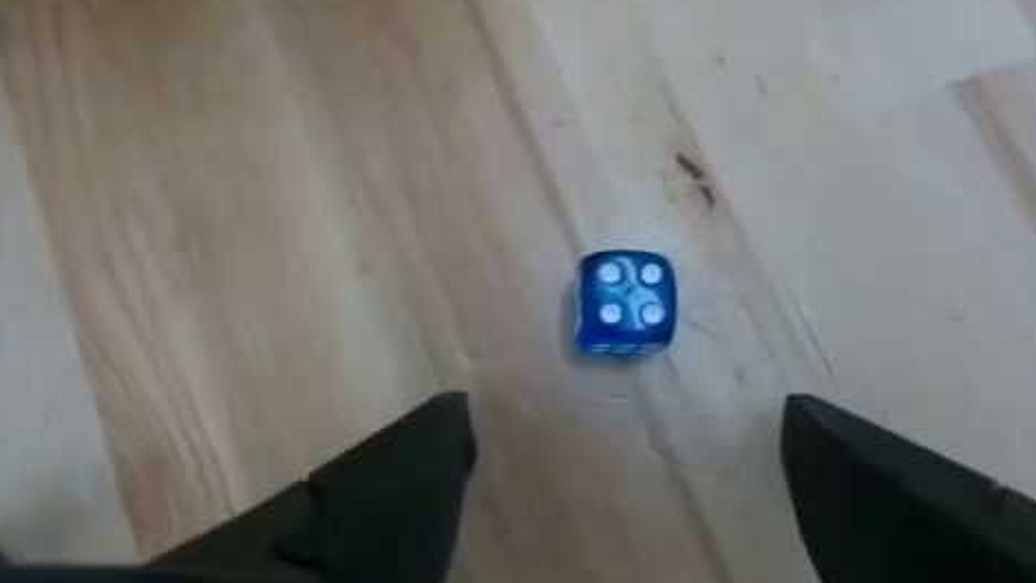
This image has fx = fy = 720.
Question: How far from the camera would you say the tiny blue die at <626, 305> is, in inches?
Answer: 4.1

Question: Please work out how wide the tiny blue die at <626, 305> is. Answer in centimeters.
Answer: 1.5

